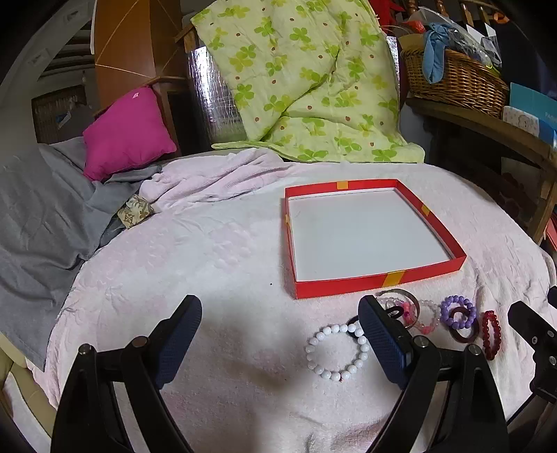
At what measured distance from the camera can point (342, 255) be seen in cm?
30.6

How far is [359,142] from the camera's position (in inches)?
28.90

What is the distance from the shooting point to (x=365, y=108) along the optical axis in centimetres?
73.5

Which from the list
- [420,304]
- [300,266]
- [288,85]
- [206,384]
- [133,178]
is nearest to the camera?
[206,384]

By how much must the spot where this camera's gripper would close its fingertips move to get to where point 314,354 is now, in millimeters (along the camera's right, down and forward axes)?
(39, 88, 72)

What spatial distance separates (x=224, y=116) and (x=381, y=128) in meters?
0.733

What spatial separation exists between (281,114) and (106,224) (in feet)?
2.541

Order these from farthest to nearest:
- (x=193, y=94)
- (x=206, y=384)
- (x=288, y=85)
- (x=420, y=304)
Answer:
(x=193, y=94)
(x=288, y=85)
(x=420, y=304)
(x=206, y=384)

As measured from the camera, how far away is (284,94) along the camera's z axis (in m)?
0.736

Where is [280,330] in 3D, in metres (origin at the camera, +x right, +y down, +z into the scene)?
(0.002, 0.105, 0.232)

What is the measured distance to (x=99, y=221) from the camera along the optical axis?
1.507 ft

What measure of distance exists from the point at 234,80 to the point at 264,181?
0.591 m

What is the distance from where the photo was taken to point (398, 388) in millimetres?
150

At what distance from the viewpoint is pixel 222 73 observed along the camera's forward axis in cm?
73.0

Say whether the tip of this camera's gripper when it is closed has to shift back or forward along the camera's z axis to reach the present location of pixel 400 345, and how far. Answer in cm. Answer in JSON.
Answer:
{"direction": "back", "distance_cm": 6.4}

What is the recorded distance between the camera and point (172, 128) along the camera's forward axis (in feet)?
2.490

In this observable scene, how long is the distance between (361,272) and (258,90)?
2.828ft

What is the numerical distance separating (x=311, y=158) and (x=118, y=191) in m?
0.649

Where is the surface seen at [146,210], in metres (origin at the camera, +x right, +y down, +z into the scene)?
(-0.394, -0.086, 0.547)

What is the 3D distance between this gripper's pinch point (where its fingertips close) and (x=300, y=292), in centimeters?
12.7

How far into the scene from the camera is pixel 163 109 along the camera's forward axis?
677 mm

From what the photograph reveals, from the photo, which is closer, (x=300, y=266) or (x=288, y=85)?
(x=300, y=266)

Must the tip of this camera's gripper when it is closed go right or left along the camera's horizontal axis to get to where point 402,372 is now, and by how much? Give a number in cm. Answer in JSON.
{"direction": "right", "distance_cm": 4.6}

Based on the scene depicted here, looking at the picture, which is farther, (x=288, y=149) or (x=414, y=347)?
(x=288, y=149)

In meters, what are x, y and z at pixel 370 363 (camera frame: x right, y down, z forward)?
(0.097, 0.129, 0.181)

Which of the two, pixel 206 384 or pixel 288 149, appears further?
pixel 288 149

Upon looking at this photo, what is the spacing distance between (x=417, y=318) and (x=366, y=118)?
0.815 metres
